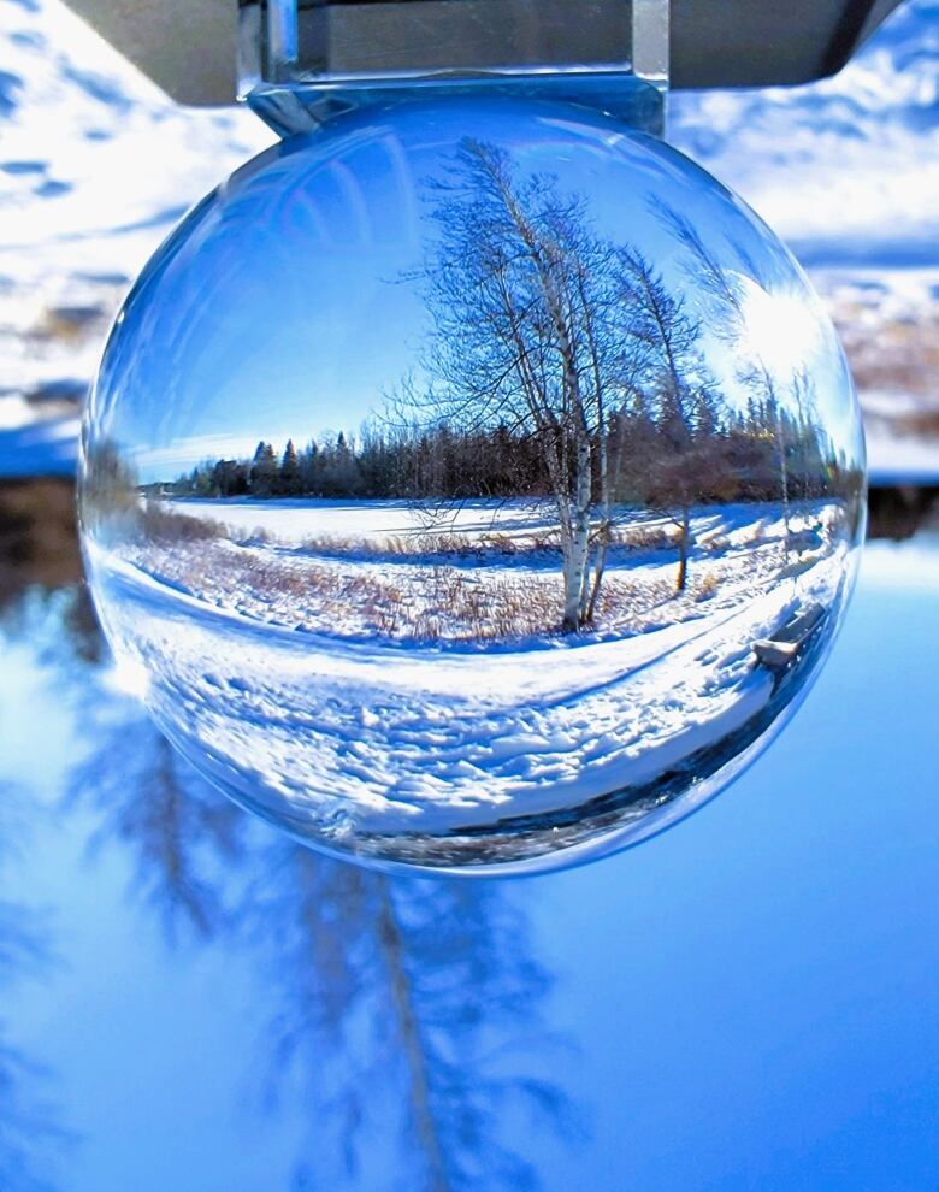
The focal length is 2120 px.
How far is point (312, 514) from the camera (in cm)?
21.4
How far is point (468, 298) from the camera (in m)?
0.21
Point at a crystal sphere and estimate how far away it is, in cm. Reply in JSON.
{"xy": [472, 483], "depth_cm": 20.9}
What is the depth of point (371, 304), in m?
0.21
